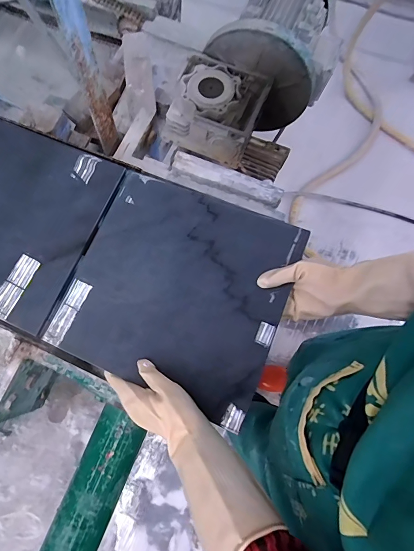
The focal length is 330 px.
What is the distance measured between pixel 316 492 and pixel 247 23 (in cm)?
60.0

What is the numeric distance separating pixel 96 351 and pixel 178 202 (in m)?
0.261

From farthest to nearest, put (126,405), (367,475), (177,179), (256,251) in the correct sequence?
1. (177,179)
2. (256,251)
3. (126,405)
4. (367,475)

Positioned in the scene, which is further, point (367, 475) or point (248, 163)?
point (248, 163)

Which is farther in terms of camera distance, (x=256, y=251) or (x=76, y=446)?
(x=76, y=446)

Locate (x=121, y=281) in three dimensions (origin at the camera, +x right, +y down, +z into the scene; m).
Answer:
(-0.133, 0.009, 0.498)

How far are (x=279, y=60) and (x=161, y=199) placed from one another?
0.268 m

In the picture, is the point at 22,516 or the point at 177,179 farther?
the point at 22,516

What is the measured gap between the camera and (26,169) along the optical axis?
20.48 inches

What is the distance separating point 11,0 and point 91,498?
1.709 meters

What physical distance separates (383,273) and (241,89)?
34.9cm

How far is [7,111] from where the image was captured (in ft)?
2.395

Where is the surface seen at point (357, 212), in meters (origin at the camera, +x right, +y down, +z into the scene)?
(0.610, -0.264, 1.486)

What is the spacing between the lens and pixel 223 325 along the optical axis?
0.474 metres

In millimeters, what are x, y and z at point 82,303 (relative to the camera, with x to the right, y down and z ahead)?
(-192, 42, 488)

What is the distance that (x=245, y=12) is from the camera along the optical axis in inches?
21.45

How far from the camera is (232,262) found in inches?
19.84

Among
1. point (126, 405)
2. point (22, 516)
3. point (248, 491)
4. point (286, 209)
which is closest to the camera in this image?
point (248, 491)

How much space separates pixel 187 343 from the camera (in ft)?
1.537

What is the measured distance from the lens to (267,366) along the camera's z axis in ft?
4.132

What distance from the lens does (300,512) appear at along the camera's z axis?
379 mm

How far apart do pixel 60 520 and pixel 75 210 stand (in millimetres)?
507

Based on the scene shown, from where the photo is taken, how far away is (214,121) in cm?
50.9
